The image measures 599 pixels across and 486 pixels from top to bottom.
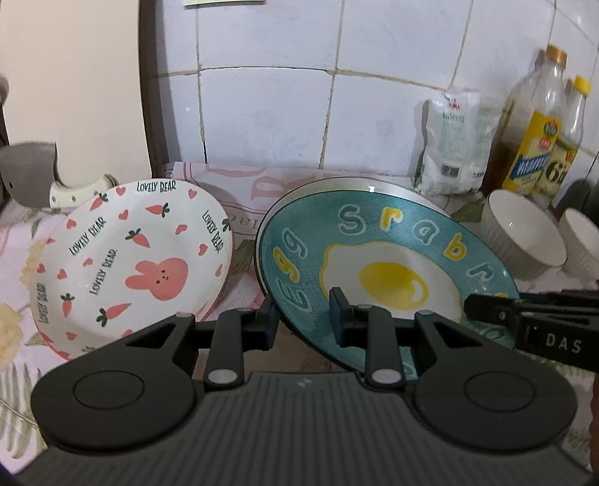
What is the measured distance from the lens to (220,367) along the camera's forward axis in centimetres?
6.4

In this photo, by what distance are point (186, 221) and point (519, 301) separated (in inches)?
11.04

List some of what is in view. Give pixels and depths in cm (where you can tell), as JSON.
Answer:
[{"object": "white bunny-and-carrot plate", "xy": [131, 262], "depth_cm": 22.0}, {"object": "cleaver", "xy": [26, 176]}]

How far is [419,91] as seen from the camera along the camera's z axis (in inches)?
11.36

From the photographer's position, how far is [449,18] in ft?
0.707

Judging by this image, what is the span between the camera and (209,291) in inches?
7.72

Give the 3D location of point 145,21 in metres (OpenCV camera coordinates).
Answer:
(-0.159, -0.213, 0.189)

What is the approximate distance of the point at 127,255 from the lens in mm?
224

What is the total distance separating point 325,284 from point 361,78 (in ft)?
0.779

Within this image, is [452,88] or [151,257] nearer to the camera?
[151,257]

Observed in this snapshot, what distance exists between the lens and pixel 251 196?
30.5 centimetres

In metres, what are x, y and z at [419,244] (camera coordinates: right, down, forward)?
(0.104, 0.013, 0.231)

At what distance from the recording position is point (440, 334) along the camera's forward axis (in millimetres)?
84

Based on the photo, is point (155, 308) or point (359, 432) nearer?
point (359, 432)

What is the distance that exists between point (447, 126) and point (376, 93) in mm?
92

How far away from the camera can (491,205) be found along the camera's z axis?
0.843 feet

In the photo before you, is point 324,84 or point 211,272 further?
point 324,84
